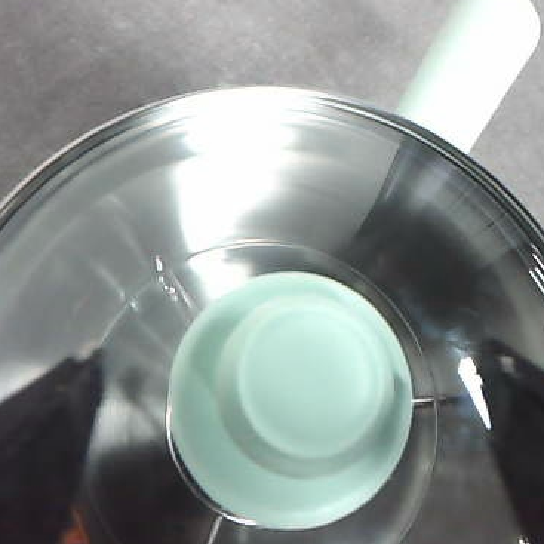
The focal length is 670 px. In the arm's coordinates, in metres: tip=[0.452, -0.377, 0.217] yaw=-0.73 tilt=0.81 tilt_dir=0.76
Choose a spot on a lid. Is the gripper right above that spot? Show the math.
Lid: pixel (143, 230)
Spot straight below the gripper: (296, 363)
Gap right in the picture ≈ -0.037 m
Gap up in the picture ≈ 0.044 m
Picture right, in the arm's axes = (cos(yaw), sin(yaw)) = (cos(-0.73), sin(-0.73)) = (0.745, -0.667)
Picture up, in the arm's axes = (-sin(yaw), cos(yaw)) = (0.667, 0.745)
Move = gap right * picture right + gap up * picture up = -0.037 * (0.745, -0.667) + 0.044 * (0.667, 0.745) = (0.002, 0.057) m
Target = tip + move = (0.452, -0.377) + (0.002, 0.057) = (0.454, -0.320) m
Distance to move = sqrt(0.002^2 + 0.057^2) = 0.057 m
Lined up (within 0.02 m)? 0.057 >= 0.02, so no
